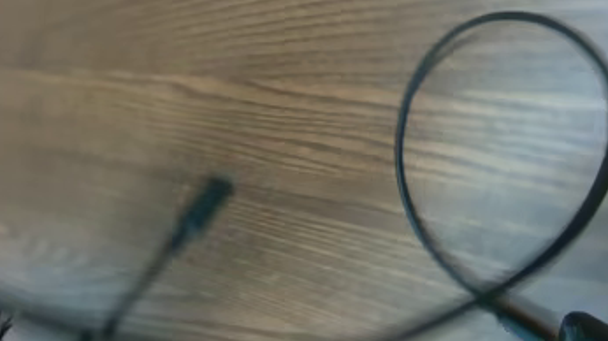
Input: Which lies at the greater depth: pixel (32, 94) or pixel (389, 229)?
Output: pixel (32, 94)
Input: For this image, determine the depth of pixel (487, 94). Give it in inches. Roughly is fine. Just the number.
Output: 12
Input: How far into the scene is pixel (173, 292), counting from the camera (inches)? Roughly is fine. Just the number.
Output: 18
Input: I'd like the distance from the camera to pixel (322, 104). Give it in inches. Roughly is fine. Just the number.
Output: 14
Input: Give me the depth of pixel (575, 72). Give it in inches. Roughly is fine. Just the number.
Output: 11
